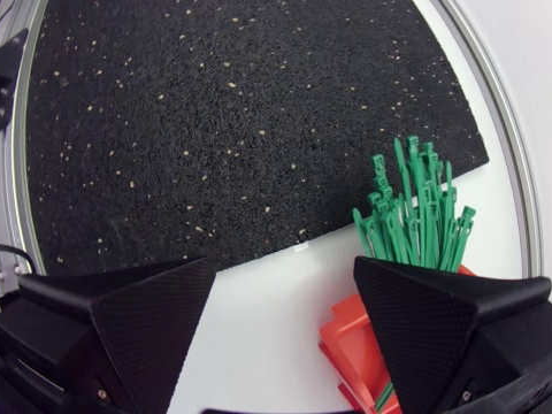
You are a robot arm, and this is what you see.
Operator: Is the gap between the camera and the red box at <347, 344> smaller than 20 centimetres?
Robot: no
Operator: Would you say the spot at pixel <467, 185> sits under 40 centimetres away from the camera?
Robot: yes
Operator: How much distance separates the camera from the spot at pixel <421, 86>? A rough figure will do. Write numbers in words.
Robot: twenty-seven centimetres
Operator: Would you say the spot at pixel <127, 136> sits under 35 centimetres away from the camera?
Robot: yes
